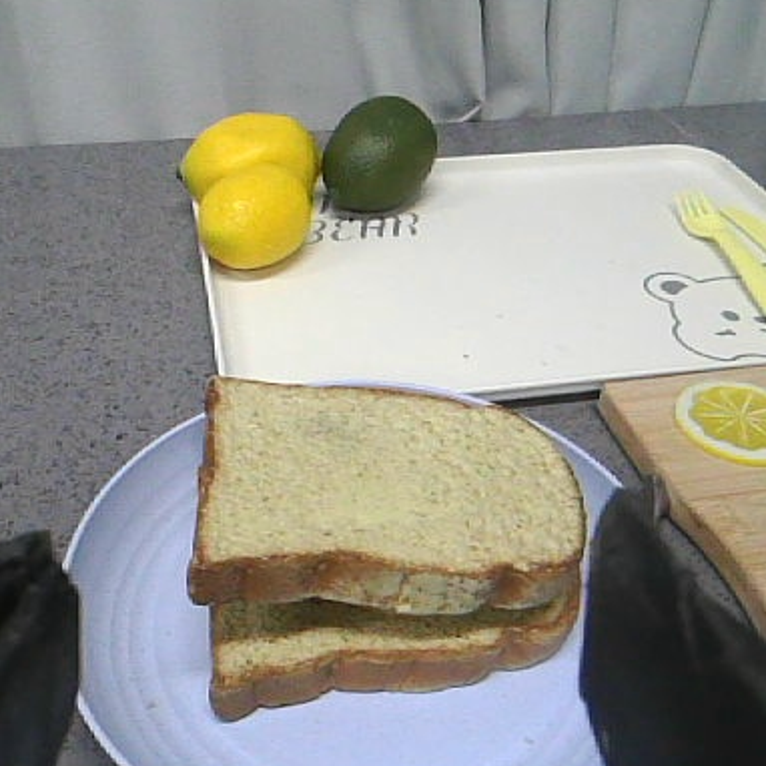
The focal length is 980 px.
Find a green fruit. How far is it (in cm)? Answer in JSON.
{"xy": [379, 153], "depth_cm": 60.6}
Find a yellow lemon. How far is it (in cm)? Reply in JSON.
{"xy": [255, 215], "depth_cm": 55.2}
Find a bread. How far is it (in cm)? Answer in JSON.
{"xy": [394, 500], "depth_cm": 34.7}
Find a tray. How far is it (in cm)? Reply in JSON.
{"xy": [540, 273], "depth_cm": 58.7}
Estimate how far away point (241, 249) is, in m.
0.556
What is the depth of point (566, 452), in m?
0.415
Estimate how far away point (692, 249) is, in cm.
61.3
